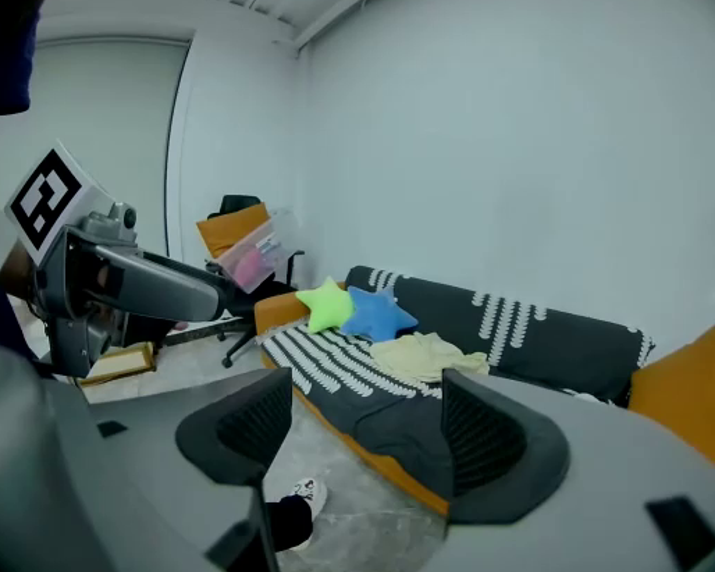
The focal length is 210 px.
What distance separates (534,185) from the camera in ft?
2.00

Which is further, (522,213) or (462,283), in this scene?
(462,283)

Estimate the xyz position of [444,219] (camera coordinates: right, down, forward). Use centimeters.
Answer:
(40.8, -30.9, 90.7)

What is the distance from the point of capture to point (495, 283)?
804 mm

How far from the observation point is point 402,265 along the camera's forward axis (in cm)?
112.1

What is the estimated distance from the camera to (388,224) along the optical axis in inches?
44.34

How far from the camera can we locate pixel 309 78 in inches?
52.10

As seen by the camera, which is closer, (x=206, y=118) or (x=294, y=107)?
(x=206, y=118)

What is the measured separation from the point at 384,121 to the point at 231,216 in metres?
1.13

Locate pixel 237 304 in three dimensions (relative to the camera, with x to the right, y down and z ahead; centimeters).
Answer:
(-71.5, 11.7, 116.2)

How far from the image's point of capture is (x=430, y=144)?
85.3 centimetres

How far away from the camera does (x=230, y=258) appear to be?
3.494 feet

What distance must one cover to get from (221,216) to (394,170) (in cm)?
111.4

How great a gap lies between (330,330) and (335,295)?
0.17 metres

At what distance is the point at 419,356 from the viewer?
2.657ft

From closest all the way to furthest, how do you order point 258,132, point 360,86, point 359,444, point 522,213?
point 359,444, point 522,213, point 360,86, point 258,132

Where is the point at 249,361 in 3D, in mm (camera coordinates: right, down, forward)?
(-719, 512, 1301)

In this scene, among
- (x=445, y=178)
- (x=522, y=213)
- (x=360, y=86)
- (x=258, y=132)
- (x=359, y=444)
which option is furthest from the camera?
(x=258, y=132)

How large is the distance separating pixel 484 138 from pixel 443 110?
0.26 meters

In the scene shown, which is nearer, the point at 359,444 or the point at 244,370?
the point at 359,444

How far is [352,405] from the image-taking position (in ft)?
2.02

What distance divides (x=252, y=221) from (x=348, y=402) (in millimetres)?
1288

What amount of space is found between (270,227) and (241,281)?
1.224 feet
